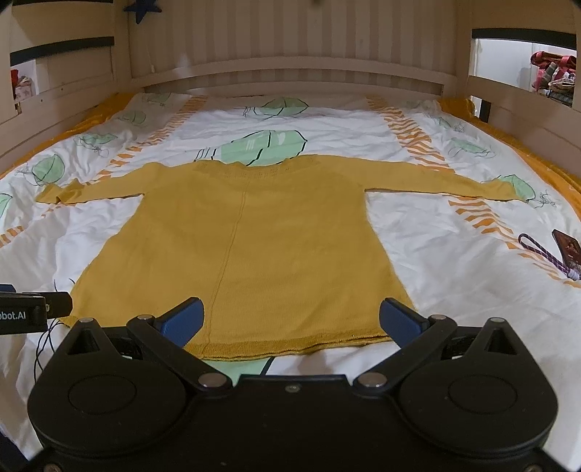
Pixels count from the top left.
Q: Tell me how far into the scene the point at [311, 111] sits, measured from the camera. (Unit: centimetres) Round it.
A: About 98 centimetres.
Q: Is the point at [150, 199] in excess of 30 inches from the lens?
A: No.
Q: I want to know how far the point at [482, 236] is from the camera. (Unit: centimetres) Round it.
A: 29 centimetres.
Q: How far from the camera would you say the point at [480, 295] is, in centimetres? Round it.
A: Roughly 21 centimetres.
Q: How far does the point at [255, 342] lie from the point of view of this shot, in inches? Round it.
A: Estimated at 9 inches.
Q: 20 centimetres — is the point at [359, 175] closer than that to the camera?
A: No.
